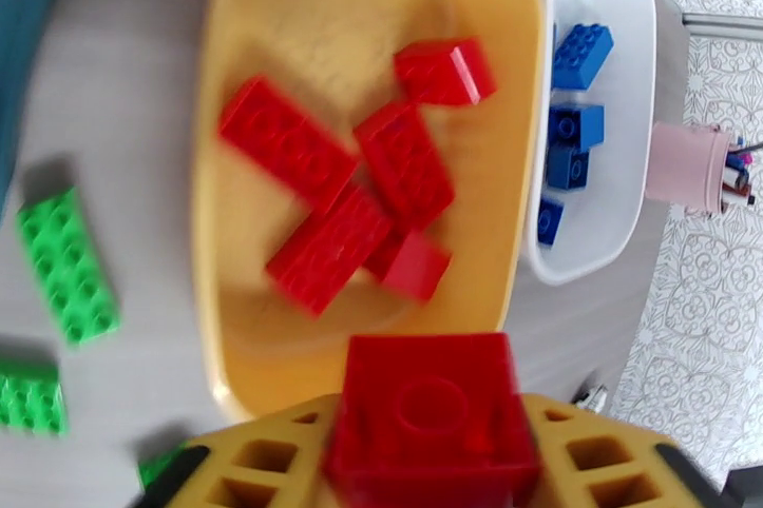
Question: Relative to the white tub at x=626, y=21, is the camera's pointing error a leftward one?
Answer: yes

Question: Which way must the camera pan, right or left, for the white tub at x=626, y=21 to leave the frame without ever passing the middle?
Answer: left

